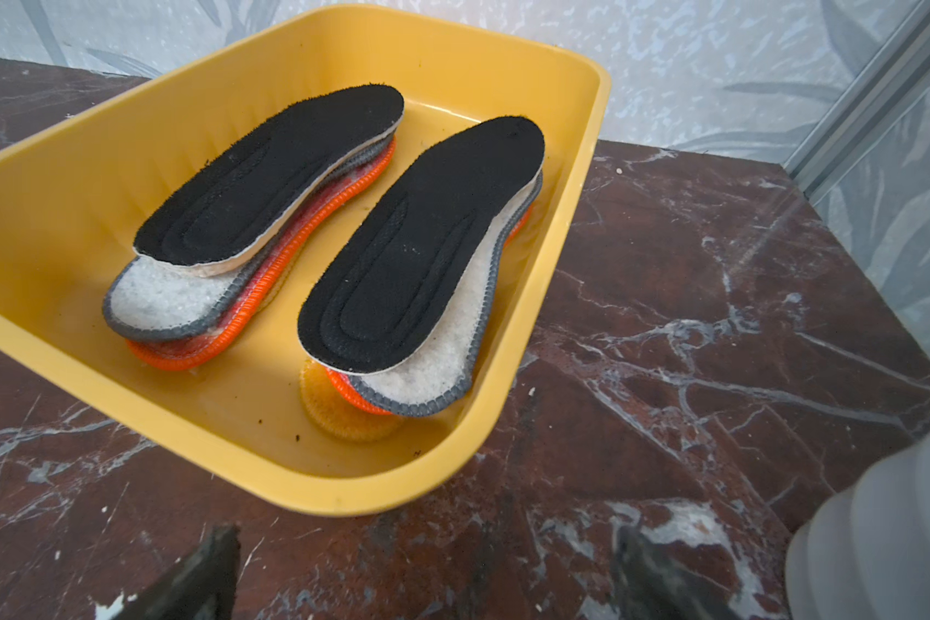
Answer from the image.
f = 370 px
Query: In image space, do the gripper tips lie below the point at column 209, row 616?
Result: no
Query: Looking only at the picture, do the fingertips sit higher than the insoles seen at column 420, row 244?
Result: no
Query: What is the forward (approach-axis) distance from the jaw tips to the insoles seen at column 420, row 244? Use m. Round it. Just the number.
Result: 0.14
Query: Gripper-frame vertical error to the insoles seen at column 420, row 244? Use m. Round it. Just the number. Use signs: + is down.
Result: -0.04
